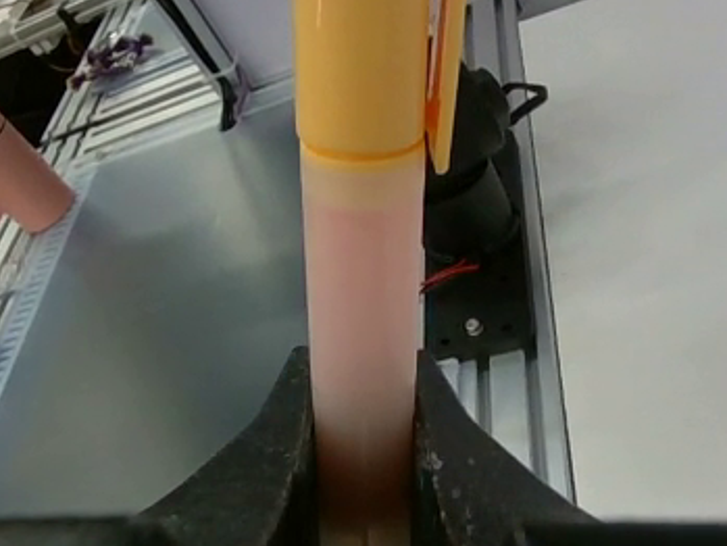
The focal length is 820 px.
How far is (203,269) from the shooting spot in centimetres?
68.1

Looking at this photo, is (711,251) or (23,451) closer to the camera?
(711,251)

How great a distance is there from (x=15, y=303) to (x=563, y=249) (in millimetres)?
519

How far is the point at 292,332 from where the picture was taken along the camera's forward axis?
58.8 centimetres

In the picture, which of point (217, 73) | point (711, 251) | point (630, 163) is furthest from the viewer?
point (217, 73)

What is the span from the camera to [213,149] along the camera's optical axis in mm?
799

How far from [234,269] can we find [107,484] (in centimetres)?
19.1

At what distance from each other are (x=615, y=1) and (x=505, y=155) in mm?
192

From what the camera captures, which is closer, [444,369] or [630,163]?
[444,369]

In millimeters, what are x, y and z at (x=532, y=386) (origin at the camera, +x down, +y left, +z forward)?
(66, -98, 472)

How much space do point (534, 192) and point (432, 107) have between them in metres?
0.494

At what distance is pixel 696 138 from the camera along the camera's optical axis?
53.5cm

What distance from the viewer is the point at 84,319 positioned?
2.320 ft

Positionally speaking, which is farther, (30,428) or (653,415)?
(30,428)

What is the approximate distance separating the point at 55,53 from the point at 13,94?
133 mm

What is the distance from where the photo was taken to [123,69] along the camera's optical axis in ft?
3.312

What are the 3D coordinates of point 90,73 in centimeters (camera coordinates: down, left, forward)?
(-24.6, 33.7, 100.5)

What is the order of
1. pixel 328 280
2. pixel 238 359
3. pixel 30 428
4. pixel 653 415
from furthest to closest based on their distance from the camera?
1. pixel 30 428
2. pixel 238 359
3. pixel 653 415
4. pixel 328 280

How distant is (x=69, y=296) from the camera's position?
74.1cm

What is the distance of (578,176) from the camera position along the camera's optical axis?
0.562 metres

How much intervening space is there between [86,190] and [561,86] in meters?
0.503

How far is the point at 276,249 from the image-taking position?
65.6cm

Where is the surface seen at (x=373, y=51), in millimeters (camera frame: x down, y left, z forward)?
(-21, -1, 77)
